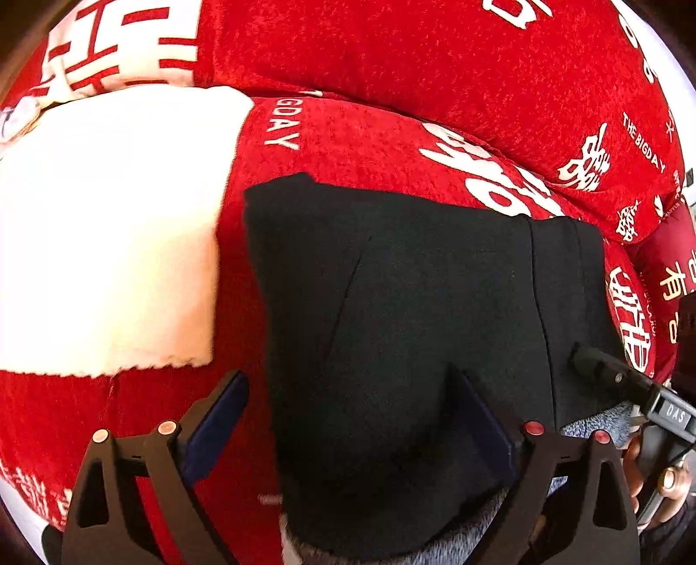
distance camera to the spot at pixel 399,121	0.308 meters
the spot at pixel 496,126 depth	0.311 meters
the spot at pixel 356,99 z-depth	0.303 meters
